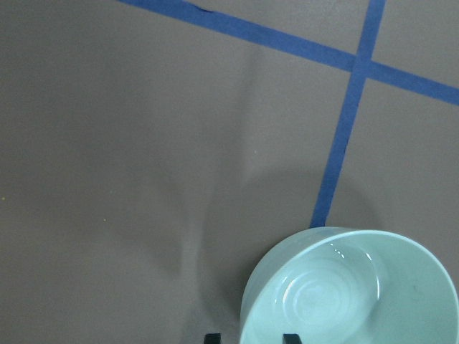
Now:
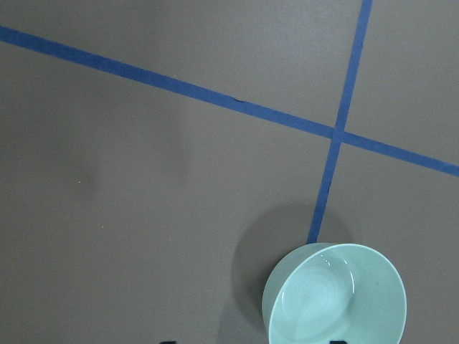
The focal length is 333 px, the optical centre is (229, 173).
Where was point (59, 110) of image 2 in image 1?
out of view
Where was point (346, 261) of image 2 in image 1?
[368, 255]
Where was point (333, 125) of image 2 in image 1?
[354, 51]
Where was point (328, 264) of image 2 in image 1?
[341, 256]
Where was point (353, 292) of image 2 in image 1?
[378, 297]
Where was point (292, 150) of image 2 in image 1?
[290, 88]
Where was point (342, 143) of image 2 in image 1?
[367, 79]
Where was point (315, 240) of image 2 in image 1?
[323, 222]
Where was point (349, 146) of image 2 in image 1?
[378, 84]
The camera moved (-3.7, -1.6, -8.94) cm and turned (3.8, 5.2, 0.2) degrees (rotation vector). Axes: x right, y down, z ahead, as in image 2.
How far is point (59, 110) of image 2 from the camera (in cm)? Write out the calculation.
Match in image 1: out of view, so can't triangulate
Estimated depth ≈ 23.7 cm
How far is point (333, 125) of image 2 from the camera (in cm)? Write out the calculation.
Match in image 1: (354, 51)
Lens distortion: small
Corrected for the turn = (354, 51) rotated by (-3.8, -5.2, -0.2) degrees = (318, 78)
Parallax in y = 78 - 125 = -47 px
Pixels from centre = 78 - 173 = -95 px
Depth = (focal length * move down - pixels from centre * move ahead) / parallax = (333 * (-1.6) - (-95) * (-8.94)) / (-47) = (-532.8 - 849.3) / (-47) = -1382.1 / (-47) = 29.4 cm
